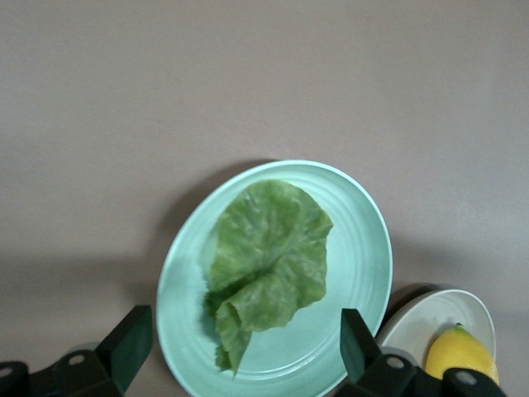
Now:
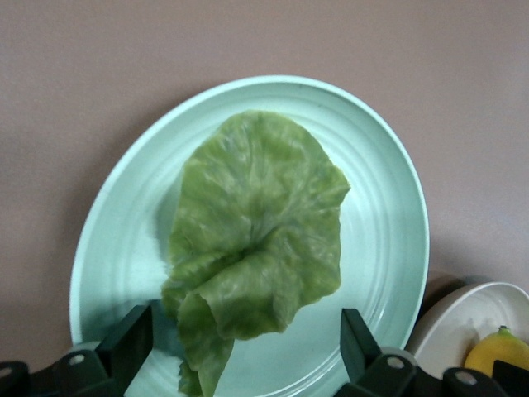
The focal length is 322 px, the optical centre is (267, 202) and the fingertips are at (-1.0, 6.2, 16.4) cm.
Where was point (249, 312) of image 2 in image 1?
[262, 313]
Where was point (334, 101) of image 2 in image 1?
[320, 170]
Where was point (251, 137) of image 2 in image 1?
[263, 196]
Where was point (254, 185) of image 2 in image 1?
[265, 228]
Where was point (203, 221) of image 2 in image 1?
[232, 255]
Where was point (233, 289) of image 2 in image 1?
[251, 298]
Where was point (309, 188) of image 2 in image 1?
[303, 227]
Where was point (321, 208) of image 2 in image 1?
[312, 240]
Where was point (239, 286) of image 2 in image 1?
[255, 297]
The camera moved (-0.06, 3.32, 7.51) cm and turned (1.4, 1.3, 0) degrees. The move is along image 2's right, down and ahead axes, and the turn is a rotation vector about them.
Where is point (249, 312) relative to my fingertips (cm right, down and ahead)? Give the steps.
Match in image 1: (262, 313)
Lens distortion: small, but the parallax is too slight for a reliable depth
Depth by eye ~ 15.0 cm
Right of the camera = (x - centre x) * depth / focal length = (249 - 267) * 15.0 / 322 = -0.8 cm
Down from the camera = (y - centre y) * depth / focal length = (312 - 202) * 15.0 / 322 = 5.1 cm
Offset = (right, down, depth) - fingertips = (-0.8, 5.1, 15.0) - (-1.0, 6.2, 16.4) = (0.2, -1.1, -1.4) cm
Would closing now pinch that exact spot? maybe
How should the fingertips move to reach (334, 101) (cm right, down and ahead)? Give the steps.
Match in image 1: (320, 170)
Lens distortion: small
With the camera's turn undone = (320, 170) rotated by (-1.4, -1.3, 0) degrees = (312, 178)
Parallax in y = 178 - 101 = 77 px
Pixels from centre = 178 - 202 = -24 px
Depth = (focal length * move down - pixels from centre * move ahead) / parallax = (322 * 3.32 - (-24) * 7.51) / 77 = (1069.04 - (-180.24)) / 77 = 1249.28 / 77 = 16.2 cm
Right of the camera = (x - centre x) * depth / focal length = (334 - 267) * 16.2 / 322 = 3.4 cm
Down from the camera = (y - centre y) * depth / focal length = (101 - 202) * 16.2 / 322 = -5.1 cm
Offset = (right, down, depth) - fingertips = (3.4, -5.1, 16.2) - (-1.0, 6.2, 16.4) = (4.4, -11.3, -0.2) cm
Would closing now pinch that exact spot? no
